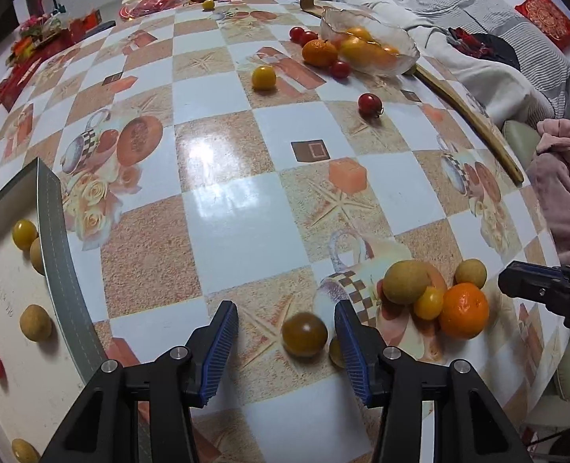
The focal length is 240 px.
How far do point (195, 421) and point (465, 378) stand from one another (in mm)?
133

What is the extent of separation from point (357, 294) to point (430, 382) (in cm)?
8.1

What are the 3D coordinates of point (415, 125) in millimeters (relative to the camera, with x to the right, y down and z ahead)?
(133, -110, 208)

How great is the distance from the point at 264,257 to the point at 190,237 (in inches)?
1.81

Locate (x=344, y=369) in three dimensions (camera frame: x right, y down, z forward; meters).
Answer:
(0.035, 0.079, 0.122)

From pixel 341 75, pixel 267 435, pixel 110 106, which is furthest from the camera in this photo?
pixel 341 75

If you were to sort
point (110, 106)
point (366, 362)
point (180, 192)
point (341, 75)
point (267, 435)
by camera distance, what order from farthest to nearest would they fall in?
point (341, 75)
point (110, 106)
point (180, 192)
point (267, 435)
point (366, 362)

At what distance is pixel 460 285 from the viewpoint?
12.8cm

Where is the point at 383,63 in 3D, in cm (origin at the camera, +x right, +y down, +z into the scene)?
(10.3, -17.8, 19.7)

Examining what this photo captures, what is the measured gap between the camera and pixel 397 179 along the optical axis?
0.175 metres

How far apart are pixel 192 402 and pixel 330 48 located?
0.290m

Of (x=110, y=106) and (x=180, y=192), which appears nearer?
(x=180, y=192)

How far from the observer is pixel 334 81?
0.212m

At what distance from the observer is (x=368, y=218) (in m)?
0.158

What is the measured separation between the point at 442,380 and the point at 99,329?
17.5 centimetres

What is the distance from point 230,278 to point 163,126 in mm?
133

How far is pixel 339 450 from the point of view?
101 mm

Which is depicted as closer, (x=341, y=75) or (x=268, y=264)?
(x=268, y=264)

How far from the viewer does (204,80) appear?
0.191 meters

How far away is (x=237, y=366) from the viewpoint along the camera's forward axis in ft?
0.377

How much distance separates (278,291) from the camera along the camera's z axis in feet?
0.437

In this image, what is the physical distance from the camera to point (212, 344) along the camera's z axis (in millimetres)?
81
